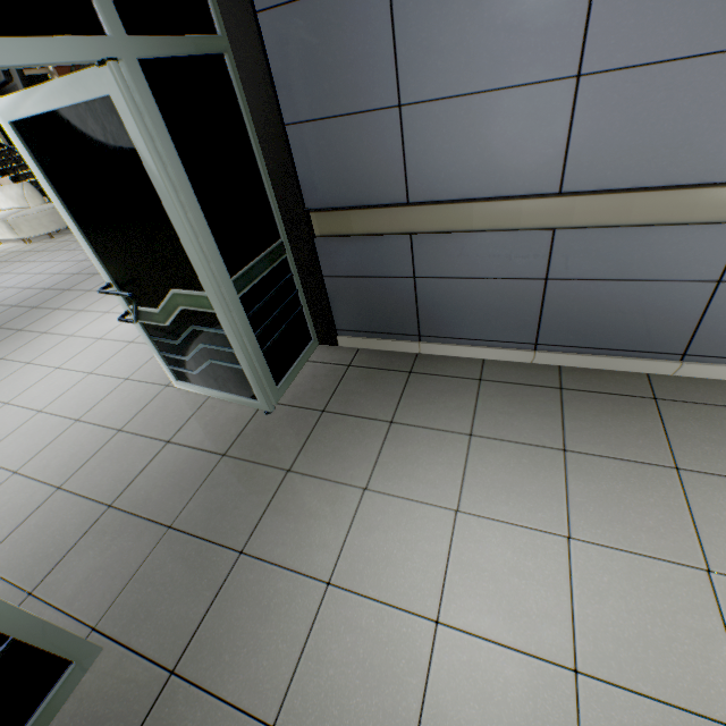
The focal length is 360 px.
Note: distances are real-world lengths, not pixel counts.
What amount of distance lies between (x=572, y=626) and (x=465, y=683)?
1.54 ft

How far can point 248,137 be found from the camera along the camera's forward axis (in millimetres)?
2197

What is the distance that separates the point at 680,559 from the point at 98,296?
6.31 metres

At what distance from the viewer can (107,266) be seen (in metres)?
2.35

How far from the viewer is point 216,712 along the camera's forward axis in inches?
54.6

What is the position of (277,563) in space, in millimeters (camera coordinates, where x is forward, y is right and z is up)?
(1786, -421, -985)

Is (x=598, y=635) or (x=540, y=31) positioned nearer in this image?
(x=598, y=635)

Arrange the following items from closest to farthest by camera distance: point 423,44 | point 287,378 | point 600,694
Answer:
point 600,694 → point 423,44 → point 287,378

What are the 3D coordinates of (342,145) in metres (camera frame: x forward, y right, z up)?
(2.11, -0.12, 1.26)

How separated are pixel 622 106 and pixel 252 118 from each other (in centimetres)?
191

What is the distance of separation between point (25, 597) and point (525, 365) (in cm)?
320

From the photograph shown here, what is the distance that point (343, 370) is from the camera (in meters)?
2.87

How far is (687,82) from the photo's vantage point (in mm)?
1494

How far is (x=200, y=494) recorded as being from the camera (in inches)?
85.8

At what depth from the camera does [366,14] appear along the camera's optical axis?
1.70 m

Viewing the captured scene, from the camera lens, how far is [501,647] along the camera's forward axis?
140 cm

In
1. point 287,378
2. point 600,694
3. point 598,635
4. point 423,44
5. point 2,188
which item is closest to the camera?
point 600,694

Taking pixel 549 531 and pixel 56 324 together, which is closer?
pixel 549 531

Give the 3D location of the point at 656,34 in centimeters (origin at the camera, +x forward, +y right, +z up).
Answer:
(144, 117, 130)

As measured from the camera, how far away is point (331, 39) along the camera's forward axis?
1.81 meters

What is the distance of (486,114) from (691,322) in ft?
5.37

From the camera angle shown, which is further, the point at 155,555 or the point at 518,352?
the point at 518,352

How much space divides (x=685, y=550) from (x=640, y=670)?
1.81 ft
